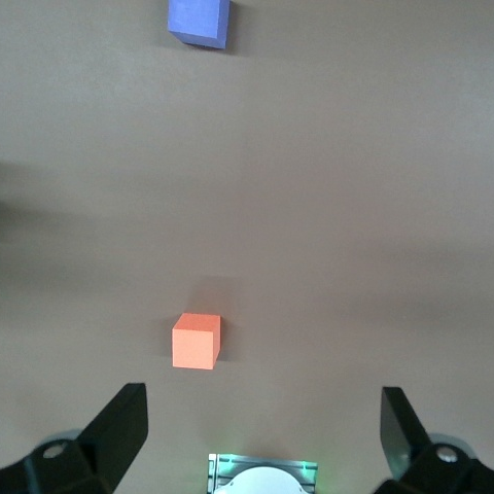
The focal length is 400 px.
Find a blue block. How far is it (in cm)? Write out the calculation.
Position in the image: (199, 21)
Opposite edges: (168, 21), (226, 24)
Span in the image = √((226 − 168)² + (24 − 21)²) = 58 px
True span ≈ 7.0 cm
Depth = focal length × true span ÷ span in the image = 400 × 7.0 ÷ 58 = 48.3 cm
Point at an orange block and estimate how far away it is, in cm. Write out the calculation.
Position in the image: (196, 331)
Opposite edges: (194, 367), (197, 314)
Span in the image = √((197 − 194)² + (367 − 314)²) = 53 px
True span ≈ 8.1 cm
Depth = focal length × true span ÷ span in the image = 400 × 8.1 ÷ 53 = 61.1 cm
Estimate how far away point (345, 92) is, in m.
0.55
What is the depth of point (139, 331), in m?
0.65
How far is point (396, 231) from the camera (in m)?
0.60
